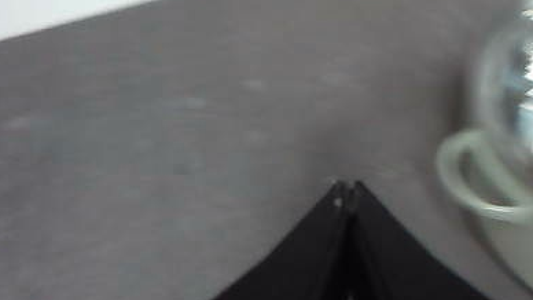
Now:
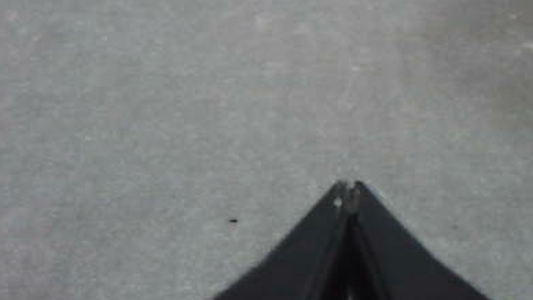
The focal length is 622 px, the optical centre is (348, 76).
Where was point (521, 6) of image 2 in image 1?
[367, 124]
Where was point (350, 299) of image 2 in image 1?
on the gripper
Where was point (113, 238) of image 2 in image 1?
out of view
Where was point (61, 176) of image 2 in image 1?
out of view
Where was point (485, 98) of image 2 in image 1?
hidden
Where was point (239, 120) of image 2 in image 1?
out of view
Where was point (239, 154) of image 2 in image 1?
out of view
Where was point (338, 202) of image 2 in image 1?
on the gripper
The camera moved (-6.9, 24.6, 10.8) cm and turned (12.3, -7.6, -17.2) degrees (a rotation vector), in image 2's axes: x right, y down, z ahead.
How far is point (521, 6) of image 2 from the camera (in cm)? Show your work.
Match in image 1: (367, 124)
Lens distortion: small
Corrected for the turn = (367, 124) rotated by (-12.3, 7.6, 17.2) degrees = (415, 279)
Disparity in y = 279 - 6 = 273 px
Pixels from centre = 279 - 76 = 203 px
Depth = (focal length * move down - pixels from centre * move ahead) / disparity = (622 * 24.6 - 203 * 10.8) / 273 = (15301.2 - 2192.4) / 273 = 13108.8 / 273 = 48.0 cm
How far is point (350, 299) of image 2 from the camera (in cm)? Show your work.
Match in image 1: it moves with the camera, so can't triangulate
Depth: about 11.9 cm
